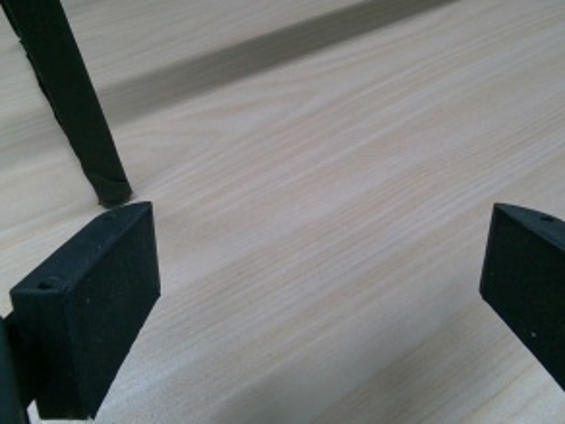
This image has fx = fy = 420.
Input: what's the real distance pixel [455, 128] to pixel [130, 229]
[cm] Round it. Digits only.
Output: 23
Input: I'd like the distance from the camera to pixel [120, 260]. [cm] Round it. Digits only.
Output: 8
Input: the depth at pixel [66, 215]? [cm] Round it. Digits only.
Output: 22
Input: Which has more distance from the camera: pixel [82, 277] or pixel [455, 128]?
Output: pixel [455, 128]
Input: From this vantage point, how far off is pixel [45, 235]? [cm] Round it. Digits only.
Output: 21
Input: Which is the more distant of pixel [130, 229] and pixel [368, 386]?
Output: pixel [368, 386]
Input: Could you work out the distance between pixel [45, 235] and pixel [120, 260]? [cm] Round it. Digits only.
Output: 15
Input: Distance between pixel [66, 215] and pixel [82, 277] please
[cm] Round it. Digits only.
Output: 17
